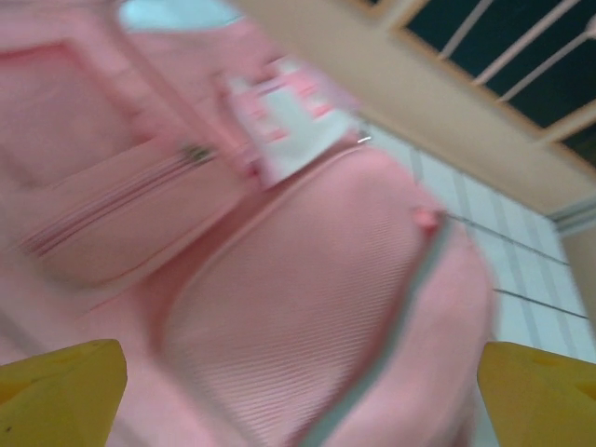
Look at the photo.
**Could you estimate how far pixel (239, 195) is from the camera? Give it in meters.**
~0.209m

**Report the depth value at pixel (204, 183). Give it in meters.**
~0.198m

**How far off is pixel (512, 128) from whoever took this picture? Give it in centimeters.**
~56.2cm

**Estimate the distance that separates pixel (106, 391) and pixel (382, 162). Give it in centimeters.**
~24.8cm

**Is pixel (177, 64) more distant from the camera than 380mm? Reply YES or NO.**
NO

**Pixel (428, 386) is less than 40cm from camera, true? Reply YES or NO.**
YES

